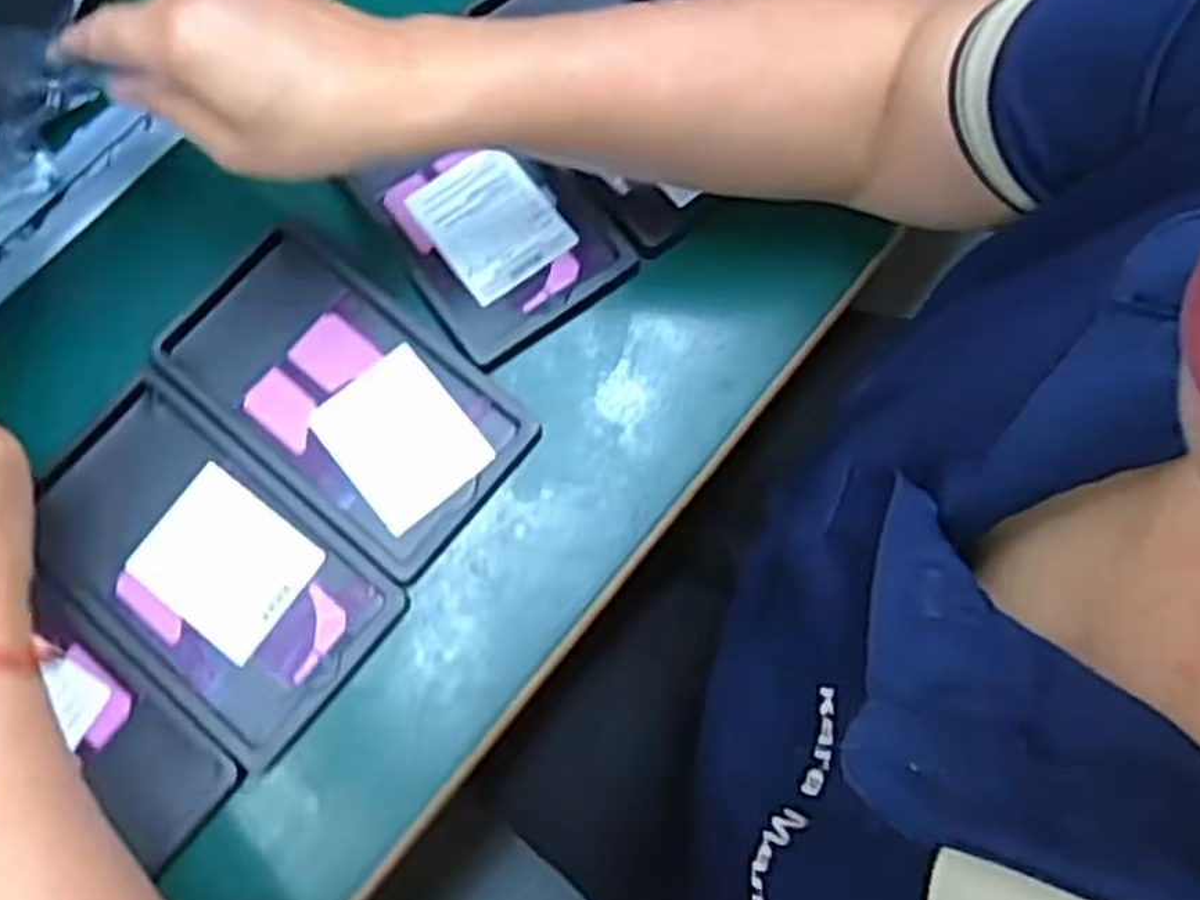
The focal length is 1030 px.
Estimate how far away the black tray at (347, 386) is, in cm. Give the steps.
Opposite edges: (217, 286), (476, 511)
True span ≈ 15.6 cm
Span in pixels = √((476 − 217)² + (511 − 286)²) = 343 px
Depth = focal length × true span ÷ span in pixels = 1030 × 15.6 ÷ 343 = 46.8 cm
